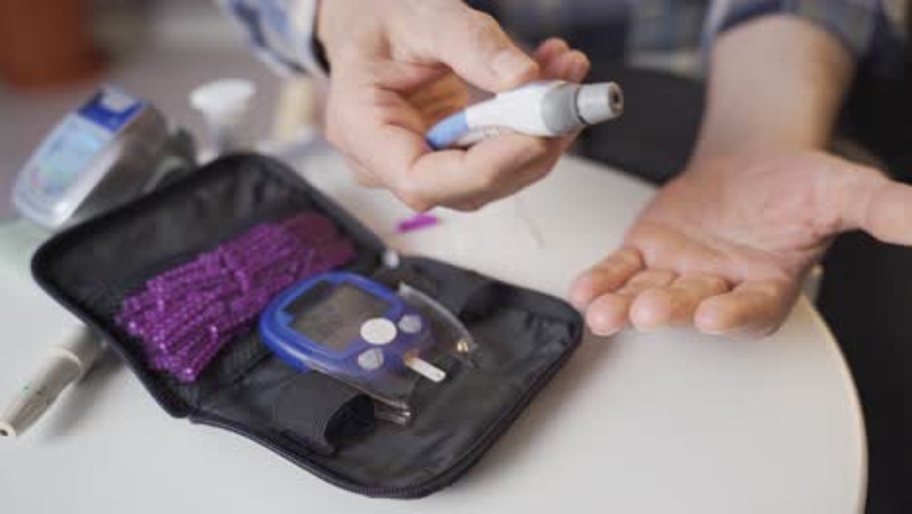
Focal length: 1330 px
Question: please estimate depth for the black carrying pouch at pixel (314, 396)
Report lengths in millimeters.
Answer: 478 mm.

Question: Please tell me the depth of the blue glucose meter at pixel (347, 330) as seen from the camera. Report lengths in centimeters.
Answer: 51.0 cm.

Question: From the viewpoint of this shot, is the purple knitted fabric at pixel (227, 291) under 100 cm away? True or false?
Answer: True.

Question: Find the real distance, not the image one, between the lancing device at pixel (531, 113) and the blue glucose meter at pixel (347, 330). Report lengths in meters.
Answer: 0.108 m.

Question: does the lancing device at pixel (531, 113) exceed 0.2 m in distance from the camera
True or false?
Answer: True.

